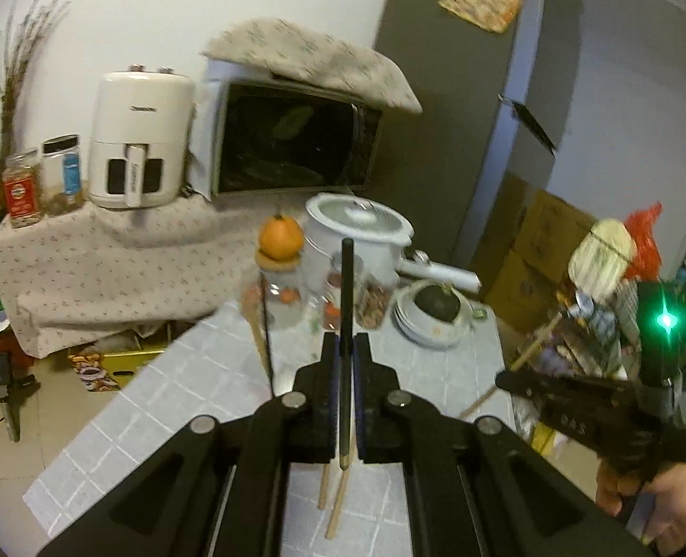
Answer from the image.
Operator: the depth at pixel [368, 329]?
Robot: It's roughly 58.9cm from the lens.
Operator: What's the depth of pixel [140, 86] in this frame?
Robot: It's about 36.4cm away.
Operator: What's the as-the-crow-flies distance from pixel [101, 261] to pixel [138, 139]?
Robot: The distance is about 26.6cm.
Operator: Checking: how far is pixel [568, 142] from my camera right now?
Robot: It's about 106.7cm away.
